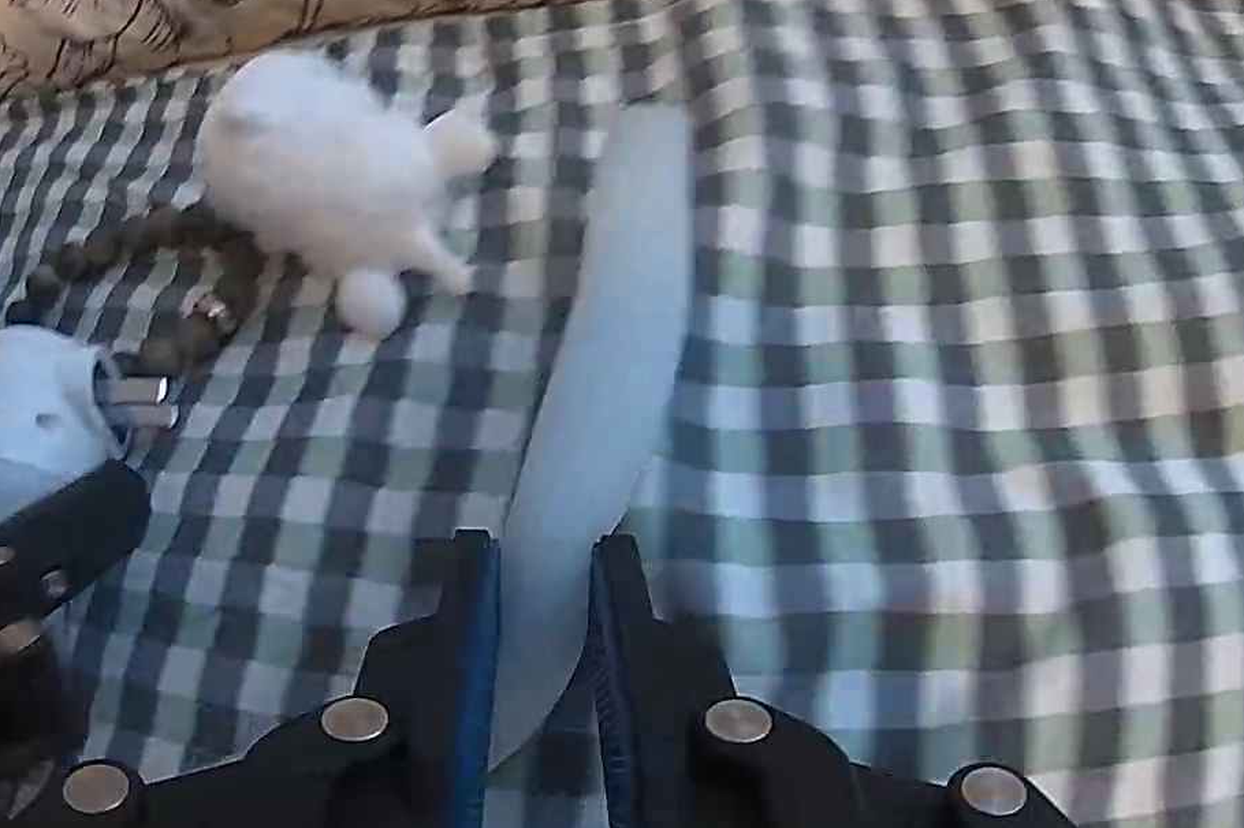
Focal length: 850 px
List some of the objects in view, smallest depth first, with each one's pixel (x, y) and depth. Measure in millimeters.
white plush toy: [294, 149]; 186 mm
dark bead bracelet: [189, 328]; 209 mm

